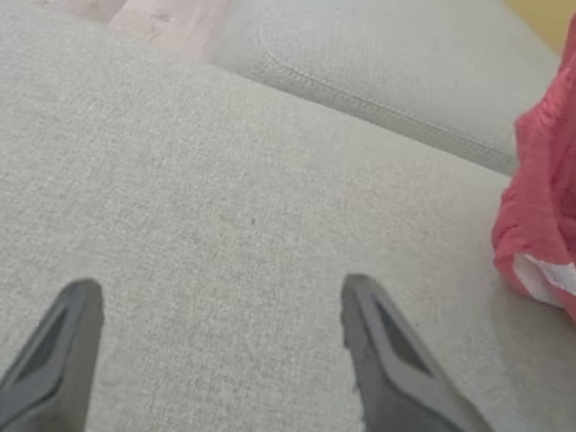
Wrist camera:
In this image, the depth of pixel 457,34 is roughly 83.5 cm.
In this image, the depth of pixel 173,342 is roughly 21.6 cm.
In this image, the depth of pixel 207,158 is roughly 32.2 cm.
